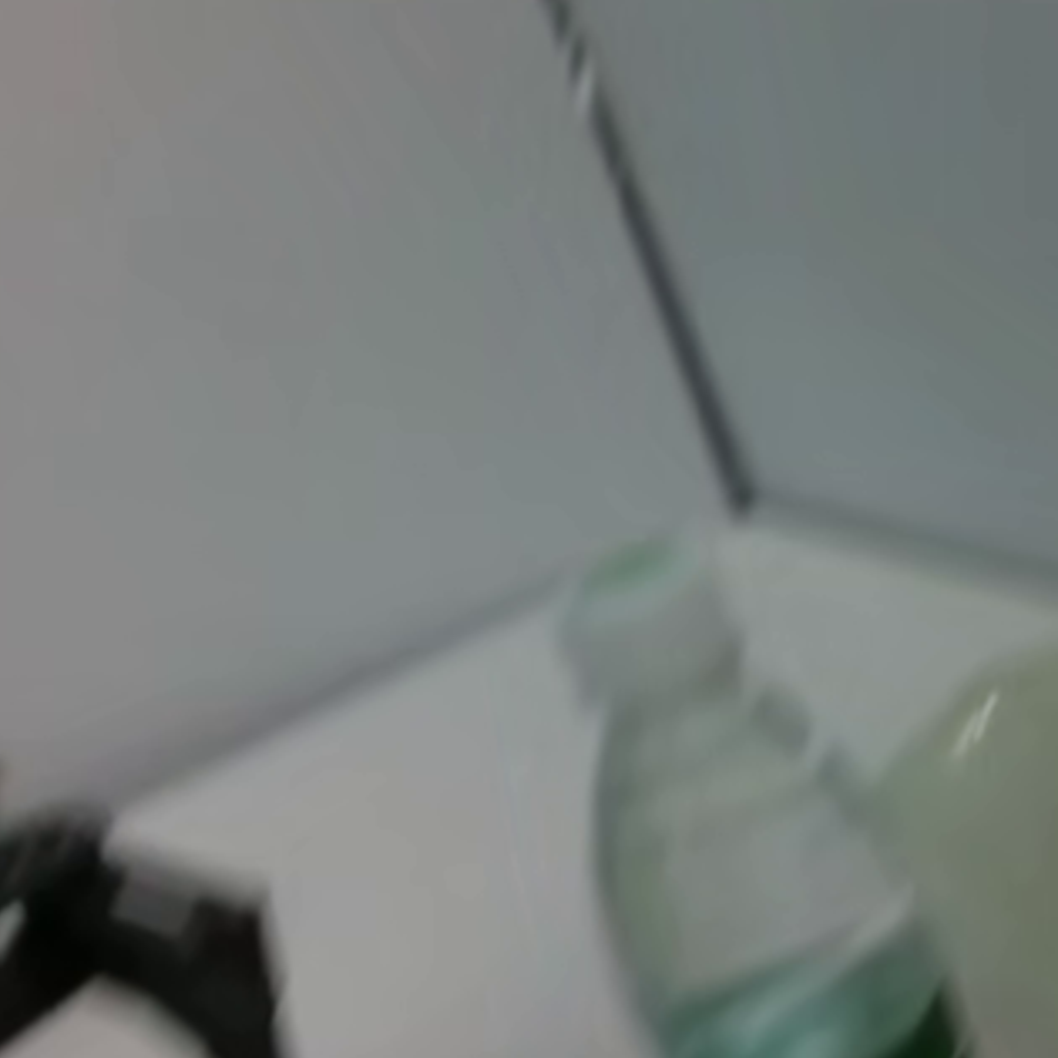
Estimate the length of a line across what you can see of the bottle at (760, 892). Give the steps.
Physical size: about 5.2 cm
Edges: (616, 958), (873, 841)
Apparent size = sqrt((873 - 616)^2 + (958 - 841)^2) = 282 px
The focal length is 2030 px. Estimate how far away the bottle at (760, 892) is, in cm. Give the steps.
Distance from the camera = focal length * physical size / apparent size = 2030 * 5.2 / 282 = 37.4 cm
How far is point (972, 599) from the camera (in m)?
0.787
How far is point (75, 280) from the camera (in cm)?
84.8
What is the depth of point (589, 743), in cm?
76.8
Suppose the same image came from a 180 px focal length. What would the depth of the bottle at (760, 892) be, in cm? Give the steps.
Distance from the camera = focal length * physical size / apparent size = 180 * 5.2 / 282 = 3.3 cm
